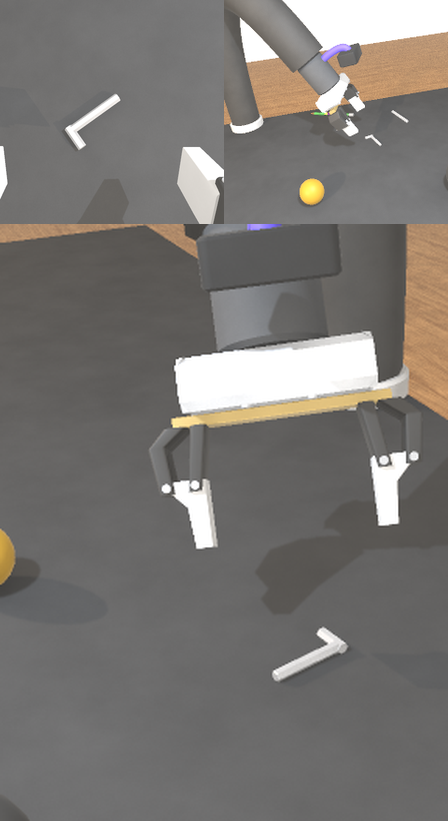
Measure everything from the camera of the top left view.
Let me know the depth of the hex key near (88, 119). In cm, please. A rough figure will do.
19 centimetres

